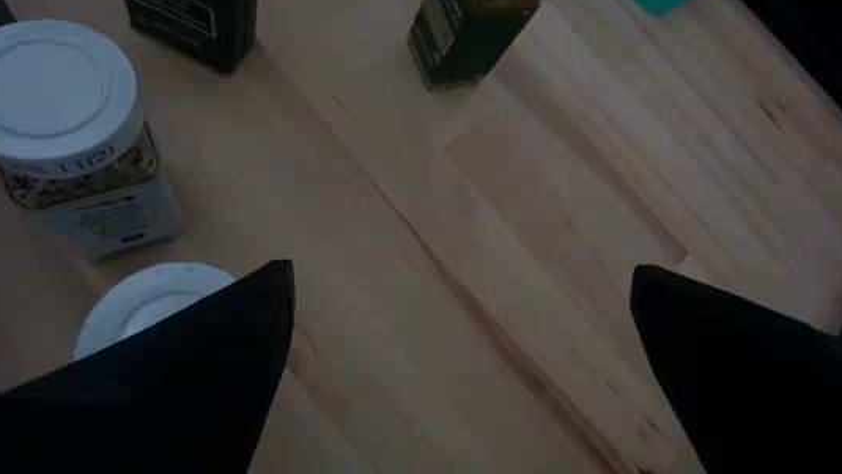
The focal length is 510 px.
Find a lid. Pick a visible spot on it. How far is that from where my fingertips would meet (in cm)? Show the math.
Where the fingertips would meet: at (473, 280), depth ≈ 10.9 cm
Lid: at (40, 81), depth ≈ 13.9 cm
Forward = object depth - fingertip depth = 13.9 - 10.9 = 3.0 cm
Right of the fingertips ≈ -11.6 cm
Down from the fingertips ≈ -4.9 cm
Total distance = √(forward² + right² + down²) = √(3.0² + (-11.6)² + (-4.9)²) = 12.9 cm
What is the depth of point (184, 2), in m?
0.230
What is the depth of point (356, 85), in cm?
29.6
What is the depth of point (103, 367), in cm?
6.2
